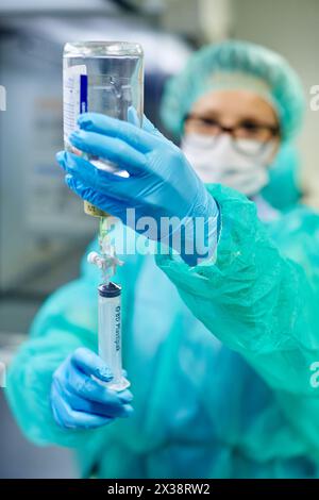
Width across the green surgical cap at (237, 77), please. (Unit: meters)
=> Maybe 0.192m.
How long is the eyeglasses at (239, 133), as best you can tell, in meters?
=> Maybe 0.126m.
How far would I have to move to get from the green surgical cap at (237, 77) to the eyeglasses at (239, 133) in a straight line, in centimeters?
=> I'd say 10.7cm.
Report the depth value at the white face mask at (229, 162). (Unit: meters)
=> Its depth is about 1.223m.
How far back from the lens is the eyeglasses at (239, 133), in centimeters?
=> Approximately 123.2cm.
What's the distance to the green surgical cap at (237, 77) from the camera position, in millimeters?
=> About 1293mm.
